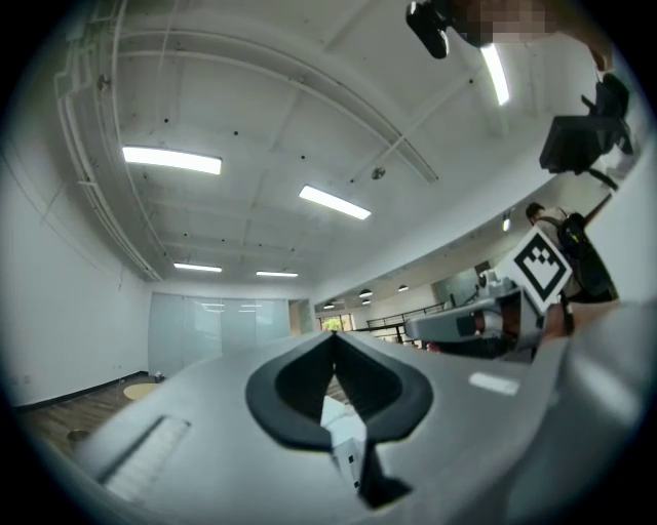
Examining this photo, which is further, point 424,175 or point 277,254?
point 277,254

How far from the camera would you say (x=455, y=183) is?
2.13m

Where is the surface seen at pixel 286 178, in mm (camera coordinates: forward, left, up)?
(2460, 717, 1360)

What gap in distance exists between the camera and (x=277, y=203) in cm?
294.2

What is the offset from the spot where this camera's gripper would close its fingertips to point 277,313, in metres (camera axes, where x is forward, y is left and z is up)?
(4.562, 1.640, -1.774)

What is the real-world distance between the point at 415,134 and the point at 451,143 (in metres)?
0.77

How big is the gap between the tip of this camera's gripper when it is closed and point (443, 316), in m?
0.10

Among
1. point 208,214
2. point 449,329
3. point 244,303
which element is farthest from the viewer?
point 244,303

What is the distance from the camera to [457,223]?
2.11 metres

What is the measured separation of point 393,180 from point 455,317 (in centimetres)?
313.8

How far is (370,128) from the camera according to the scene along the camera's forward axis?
5.193 feet

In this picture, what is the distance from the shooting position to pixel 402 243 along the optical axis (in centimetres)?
296.2

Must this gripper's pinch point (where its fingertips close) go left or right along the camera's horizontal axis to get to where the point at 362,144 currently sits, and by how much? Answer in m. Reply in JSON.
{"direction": "right", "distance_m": 0.519}

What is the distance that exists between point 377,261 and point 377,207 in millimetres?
1235

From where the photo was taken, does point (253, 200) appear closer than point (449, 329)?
No

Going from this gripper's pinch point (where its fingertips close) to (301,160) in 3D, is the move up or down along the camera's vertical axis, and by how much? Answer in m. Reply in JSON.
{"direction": "up", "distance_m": 1.581}

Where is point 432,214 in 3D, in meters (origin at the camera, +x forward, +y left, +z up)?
(2.485, -1.939, 0.784)

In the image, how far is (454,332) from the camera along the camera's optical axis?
108 millimetres

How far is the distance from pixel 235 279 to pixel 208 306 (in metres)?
1.16

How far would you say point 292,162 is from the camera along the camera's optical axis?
7.171 feet

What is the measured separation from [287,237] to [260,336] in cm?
304.8

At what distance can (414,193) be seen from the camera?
280.4 cm

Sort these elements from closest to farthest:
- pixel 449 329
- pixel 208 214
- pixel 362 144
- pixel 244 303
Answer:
1. pixel 449 329
2. pixel 362 144
3. pixel 208 214
4. pixel 244 303

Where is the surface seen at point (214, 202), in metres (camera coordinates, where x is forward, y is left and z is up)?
(2.518, 2.235, 1.069)

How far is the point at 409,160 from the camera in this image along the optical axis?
2070mm

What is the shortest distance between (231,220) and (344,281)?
323.6cm

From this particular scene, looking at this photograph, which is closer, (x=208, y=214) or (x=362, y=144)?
(x=362, y=144)
